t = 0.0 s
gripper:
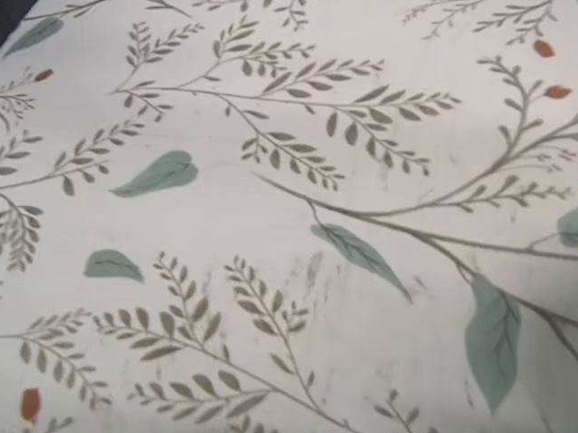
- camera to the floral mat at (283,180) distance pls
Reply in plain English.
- The distance between the lens and the floral mat at (283,180) is 8.5 inches.
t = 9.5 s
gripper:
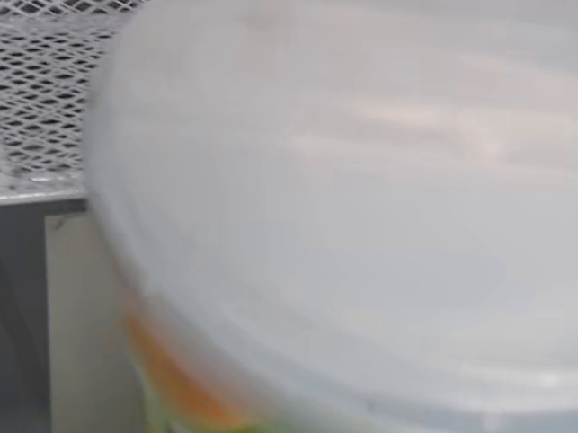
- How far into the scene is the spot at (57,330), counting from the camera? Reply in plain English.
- The picture puts the spot at (57,330) at a depth of 5.7 inches.
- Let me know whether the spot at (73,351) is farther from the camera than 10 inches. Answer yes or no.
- No
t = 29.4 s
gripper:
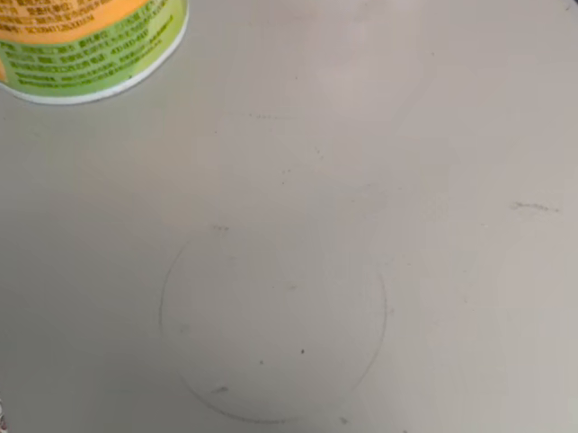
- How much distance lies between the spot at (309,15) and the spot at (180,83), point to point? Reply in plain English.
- Straight-line distance, the spot at (309,15) to the spot at (180,83): 2.0 inches.
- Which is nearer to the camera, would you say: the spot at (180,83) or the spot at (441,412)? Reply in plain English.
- In the comparison between the spot at (180,83) and the spot at (441,412), the closer to the camera is the spot at (441,412).
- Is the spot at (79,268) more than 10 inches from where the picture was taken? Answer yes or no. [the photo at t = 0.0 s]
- No
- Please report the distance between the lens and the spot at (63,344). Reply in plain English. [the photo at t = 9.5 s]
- The spot at (63,344) is at a depth of 5.6 inches.
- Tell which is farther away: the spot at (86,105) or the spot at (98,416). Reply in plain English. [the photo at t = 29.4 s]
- Between the spot at (86,105) and the spot at (98,416), the more distant from the lens is the spot at (86,105).
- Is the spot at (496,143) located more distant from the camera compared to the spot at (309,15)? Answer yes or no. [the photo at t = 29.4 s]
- No
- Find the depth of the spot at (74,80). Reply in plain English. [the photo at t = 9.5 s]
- Judging by eye, the spot at (74,80) is 6.4 inches from the camera.
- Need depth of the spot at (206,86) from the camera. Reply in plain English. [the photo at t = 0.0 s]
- The spot at (206,86) sits 10.1 inches from the camera.
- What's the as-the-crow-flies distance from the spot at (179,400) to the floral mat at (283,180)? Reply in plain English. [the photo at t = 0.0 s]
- The real-world distance between the spot at (179,400) and the floral mat at (283,180) is approximately 3.2 inches.
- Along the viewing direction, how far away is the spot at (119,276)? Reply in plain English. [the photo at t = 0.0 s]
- The spot at (119,276) is at a depth of 8.0 inches.
